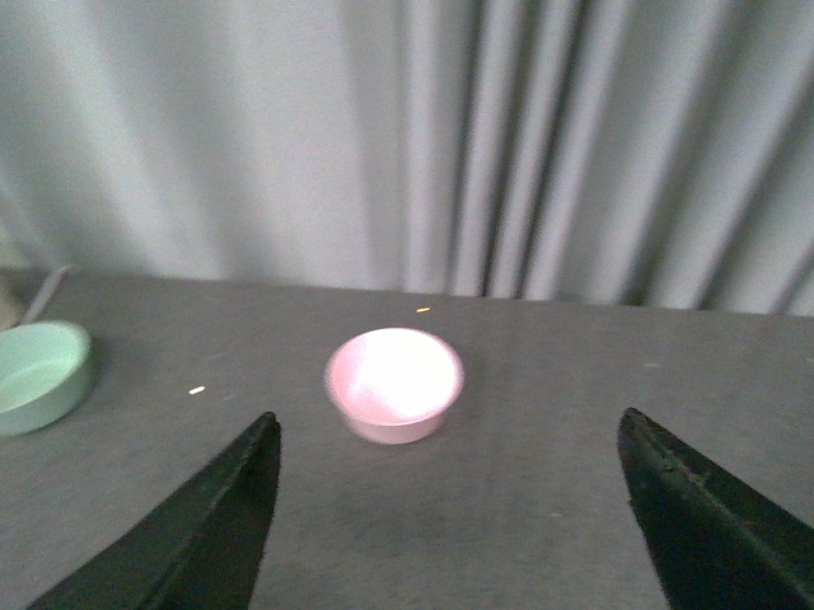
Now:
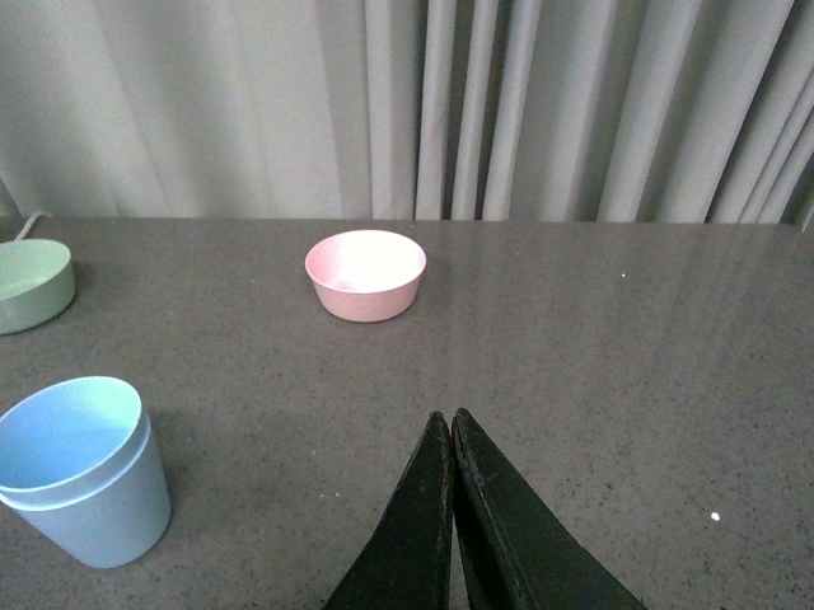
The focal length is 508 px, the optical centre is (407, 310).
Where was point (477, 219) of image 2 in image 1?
[519, 296]
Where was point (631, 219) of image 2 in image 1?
[690, 303]
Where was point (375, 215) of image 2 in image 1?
[408, 288]
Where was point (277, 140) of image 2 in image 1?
[307, 210]
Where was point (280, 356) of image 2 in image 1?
[297, 485]
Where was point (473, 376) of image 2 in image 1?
[503, 530]
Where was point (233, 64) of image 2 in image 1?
[262, 134]
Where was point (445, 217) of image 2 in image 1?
[484, 292]
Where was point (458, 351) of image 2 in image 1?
[488, 491]
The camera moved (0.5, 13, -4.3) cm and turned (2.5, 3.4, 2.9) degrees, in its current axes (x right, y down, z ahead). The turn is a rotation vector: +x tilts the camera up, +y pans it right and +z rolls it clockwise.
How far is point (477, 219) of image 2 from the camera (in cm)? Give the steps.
Same point in image 1: (519, 296)
Lens distortion: small
Without the rotation = (519, 296) rotated by (-2.5, -3.4, -2.9) degrees = (487, 313)
Shift in y = 313 - 219 = 94 px
Pixels from centre = 313 - 310 = 3 px
Depth = (focal length * move down - pixels from centre * move ahead) / shift = (508 * 13 - 3 * (-4.3)) / 94 = (6604 - (-12.9)) / 94 = 6616.9 / 94 = 70.4 cm
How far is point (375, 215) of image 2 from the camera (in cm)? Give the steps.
Same point in image 1: (408, 288)
Lens distortion: small
Without the rotation = (408, 288) rotated by (-2.5, -3.4, -2.9) degrees = (377, 311)
Shift in y = 311 - 215 = 96 px
Pixels from centre = 311 - 310 = 1 px
Depth = (focal length * move down - pixels from centre * move ahead) / shift = (508 * 13 - 1 * (-4.3)) / 96 = (6604 - (-4.3)) / 96 = 6608.3 / 96 = 68.8 cm
